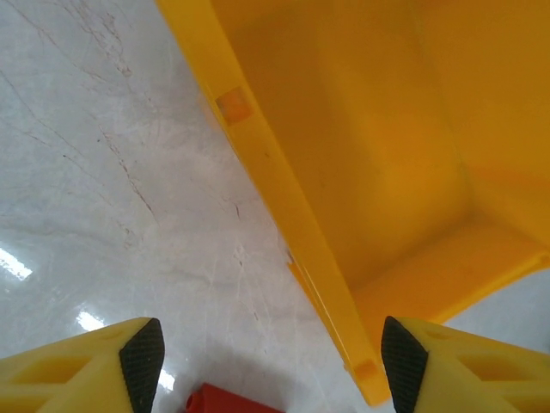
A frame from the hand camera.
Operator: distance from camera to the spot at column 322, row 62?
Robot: About 15.4 cm.
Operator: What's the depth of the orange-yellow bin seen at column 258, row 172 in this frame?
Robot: It's roughly 8.1 cm from the lens.
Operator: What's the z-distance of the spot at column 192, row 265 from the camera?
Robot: That's 16.6 cm.
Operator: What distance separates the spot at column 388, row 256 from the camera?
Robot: Somewhere near 18.8 cm.
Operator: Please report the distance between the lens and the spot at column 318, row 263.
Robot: Estimated at 9.2 cm.
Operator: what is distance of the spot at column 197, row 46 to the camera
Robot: 7.1 cm from the camera.
